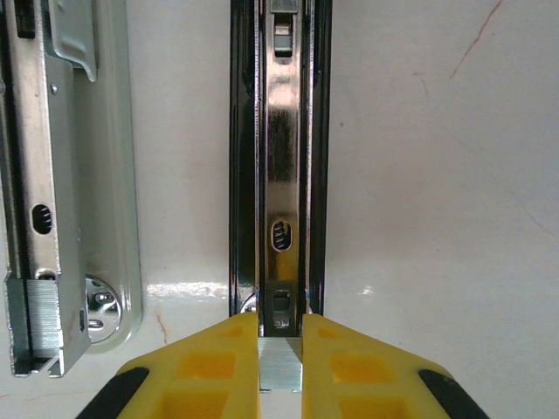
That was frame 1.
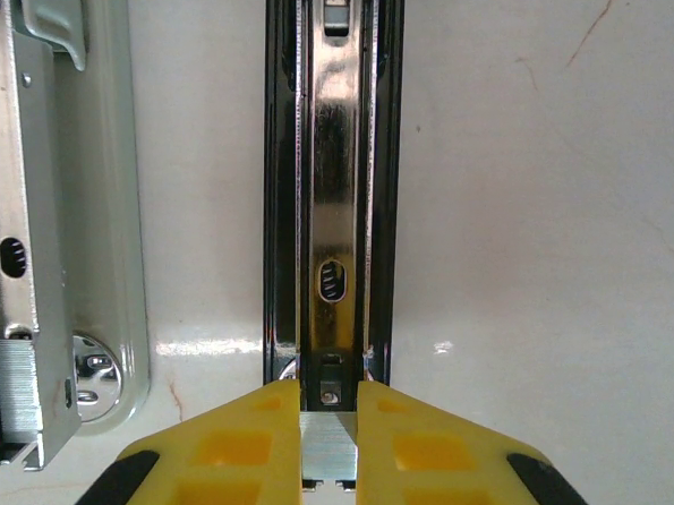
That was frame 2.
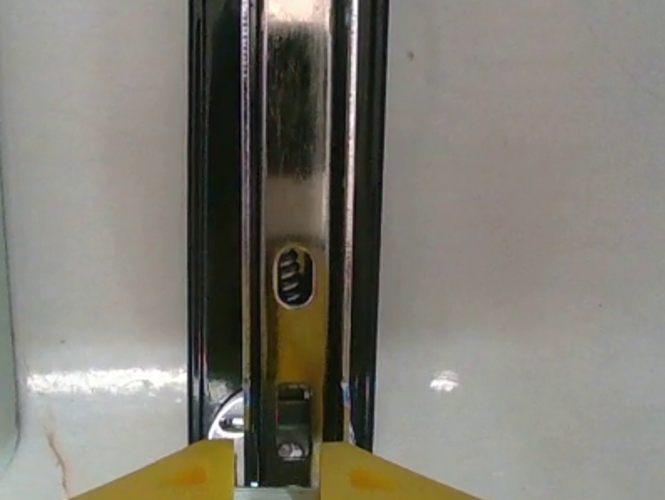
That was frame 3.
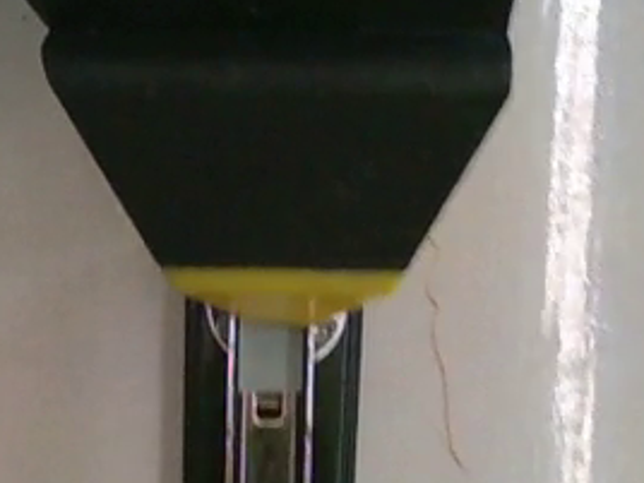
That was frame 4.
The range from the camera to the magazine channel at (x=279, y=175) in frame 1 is 93 mm.
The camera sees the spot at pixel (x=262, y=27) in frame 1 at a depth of 88 mm.
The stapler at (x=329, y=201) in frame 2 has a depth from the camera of 94 mm.
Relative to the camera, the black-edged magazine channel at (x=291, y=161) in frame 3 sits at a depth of 93 mm.
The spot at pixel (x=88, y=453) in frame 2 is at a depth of 138 mm.
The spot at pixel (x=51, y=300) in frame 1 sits 103 mm from the camera.
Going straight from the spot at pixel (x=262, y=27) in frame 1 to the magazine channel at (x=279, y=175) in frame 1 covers 39 mm.
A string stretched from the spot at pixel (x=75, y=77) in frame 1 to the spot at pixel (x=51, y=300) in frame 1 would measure 70 mm.
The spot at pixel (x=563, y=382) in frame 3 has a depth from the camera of 137 mm.
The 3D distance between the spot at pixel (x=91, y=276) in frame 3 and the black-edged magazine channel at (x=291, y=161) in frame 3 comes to 53 mm.
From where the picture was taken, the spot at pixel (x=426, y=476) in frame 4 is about 202 mm away.
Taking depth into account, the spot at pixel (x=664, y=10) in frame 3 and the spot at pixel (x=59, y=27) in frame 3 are 107 mm apart.
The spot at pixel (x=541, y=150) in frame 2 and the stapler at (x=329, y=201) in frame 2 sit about 63 mm from each other.
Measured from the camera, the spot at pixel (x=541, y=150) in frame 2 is 118 mm away.
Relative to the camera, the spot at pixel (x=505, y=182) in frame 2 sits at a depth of 120 mm.
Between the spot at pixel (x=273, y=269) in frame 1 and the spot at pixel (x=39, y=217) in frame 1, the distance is 72 mm.
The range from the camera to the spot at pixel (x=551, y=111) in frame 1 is 121 mm.
